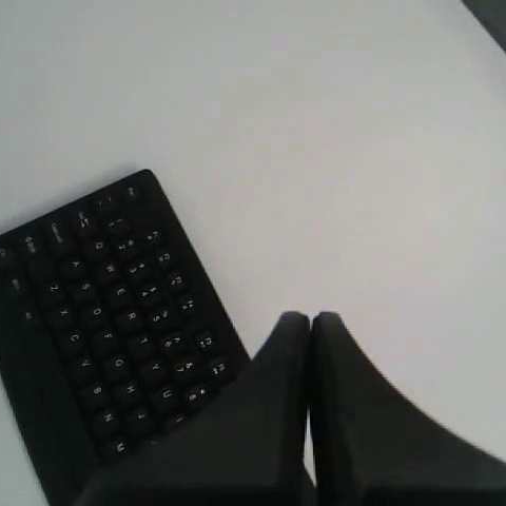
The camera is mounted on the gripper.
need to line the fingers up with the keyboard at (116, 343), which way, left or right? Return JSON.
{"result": "left"}

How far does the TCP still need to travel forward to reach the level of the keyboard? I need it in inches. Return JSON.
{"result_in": 7.7}

